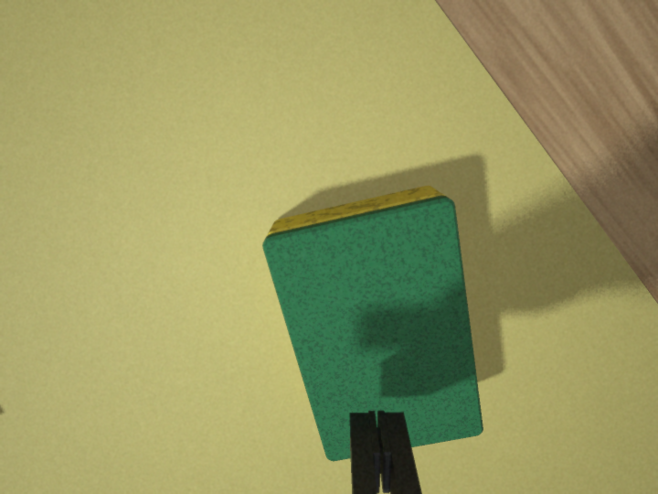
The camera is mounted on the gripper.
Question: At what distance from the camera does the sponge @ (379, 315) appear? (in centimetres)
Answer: 12.1

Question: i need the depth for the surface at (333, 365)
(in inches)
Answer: 5.0

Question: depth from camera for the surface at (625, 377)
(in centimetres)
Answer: 15.9

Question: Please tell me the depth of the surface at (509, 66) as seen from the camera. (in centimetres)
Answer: 12.1

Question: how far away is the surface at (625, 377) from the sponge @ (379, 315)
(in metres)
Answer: 0.120

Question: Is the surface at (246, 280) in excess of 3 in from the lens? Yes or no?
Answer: yes

